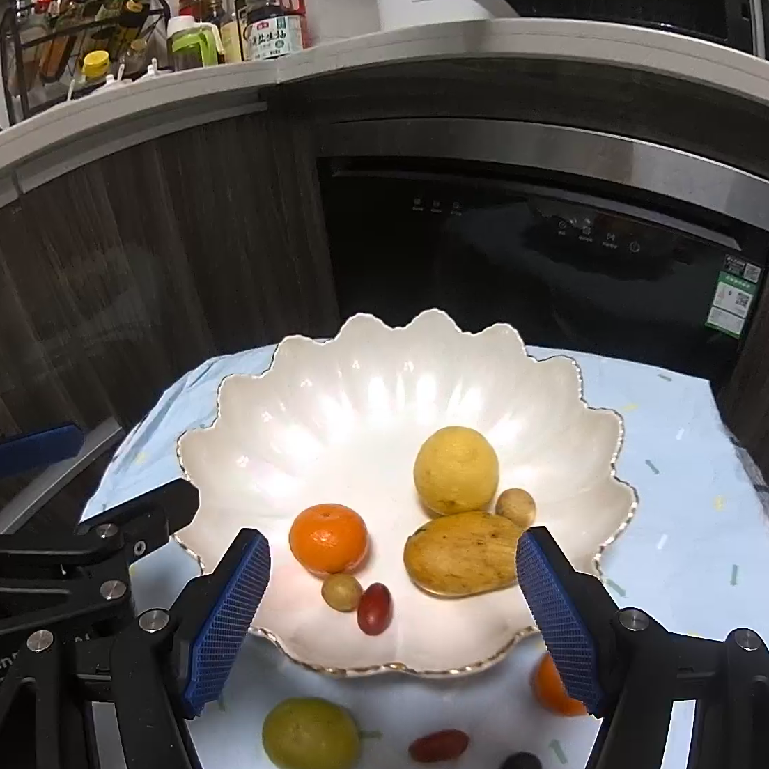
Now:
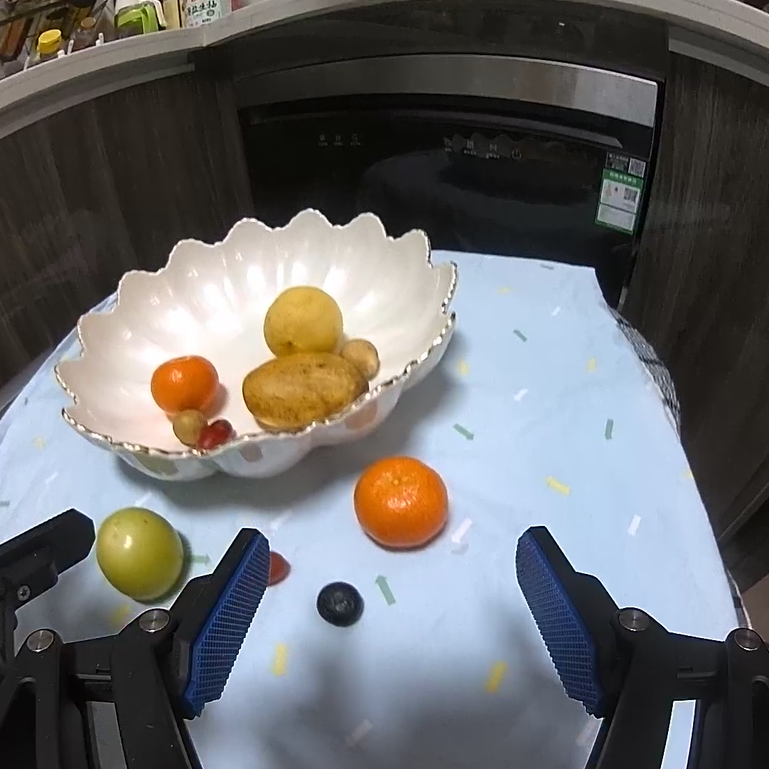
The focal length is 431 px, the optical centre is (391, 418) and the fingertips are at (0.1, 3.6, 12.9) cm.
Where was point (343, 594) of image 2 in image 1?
[524, 762]
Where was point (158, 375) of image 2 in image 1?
[301, 533]
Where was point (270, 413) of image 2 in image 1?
[442, 588]
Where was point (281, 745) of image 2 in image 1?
out of view
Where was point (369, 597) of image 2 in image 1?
[546, 761]
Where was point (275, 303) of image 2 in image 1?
[430, 450]
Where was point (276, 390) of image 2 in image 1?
[452, 567]
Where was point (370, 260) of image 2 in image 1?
[507, 380]
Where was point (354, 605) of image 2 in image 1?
out of view
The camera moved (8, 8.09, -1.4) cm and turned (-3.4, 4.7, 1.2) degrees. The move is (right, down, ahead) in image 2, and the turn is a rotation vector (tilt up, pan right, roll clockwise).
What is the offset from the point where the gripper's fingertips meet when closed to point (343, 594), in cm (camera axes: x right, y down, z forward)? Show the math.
Match in image 1: (524, 762)
Lens distortion: too large to triangulate
Depth ≈ 18.1 cm
Right of the camera ≈ -2.2 cm
Down from the camera ≈ 7.9 cm
From the fingertips = (right, down, depth) − fingertips = (-2.2, 7.9, 18.1) − (0.1, 3.6, 12.9) = (-2.3, 4.3, 5.2) cm
Between the fingers? no
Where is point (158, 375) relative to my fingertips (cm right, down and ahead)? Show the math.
Match in image 1: (301, 533)
Lens distortion: too large to triangulate
Depth ≈ 24.8 cm
Right of the camera ≈ -15.1 cm
Down from the camera ≈ -2.8 cm
From the fingertips = (right, down, depth) − fingertips = (-15.1, -2.8, 24.8) − (0.1, 3.6, 12.9) = (-15.2, -6.4, 11.9) cm
Between the fingers? no
